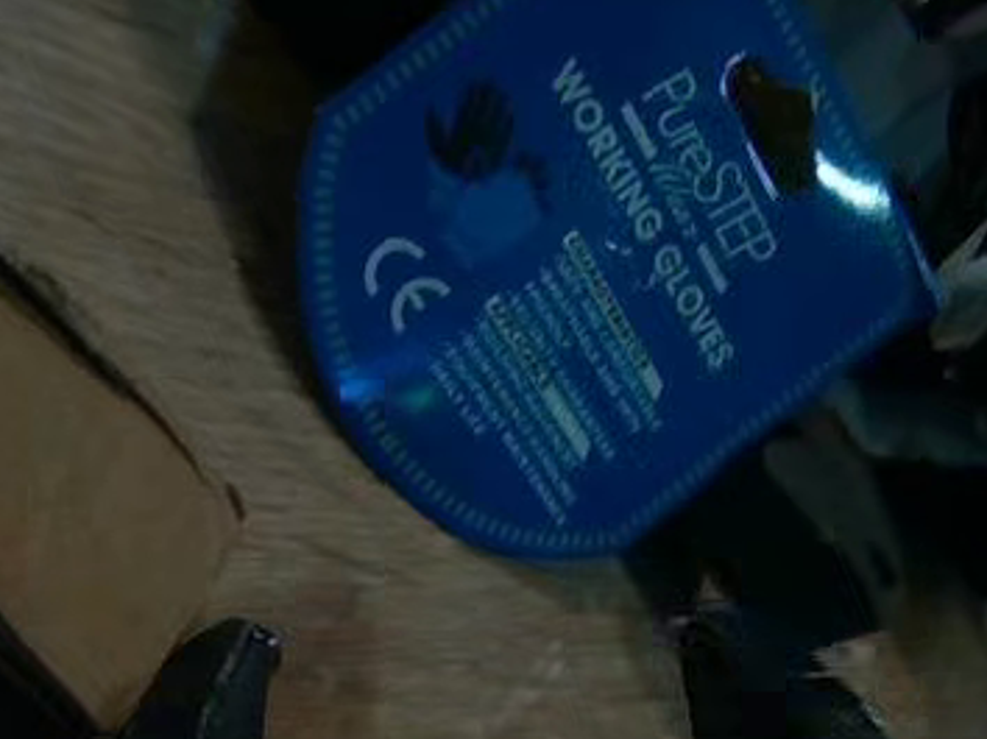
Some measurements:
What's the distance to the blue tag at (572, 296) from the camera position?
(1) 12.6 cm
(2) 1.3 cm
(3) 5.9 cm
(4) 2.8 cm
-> 1
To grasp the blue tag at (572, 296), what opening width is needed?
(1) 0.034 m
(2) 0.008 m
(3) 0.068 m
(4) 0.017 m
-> 3
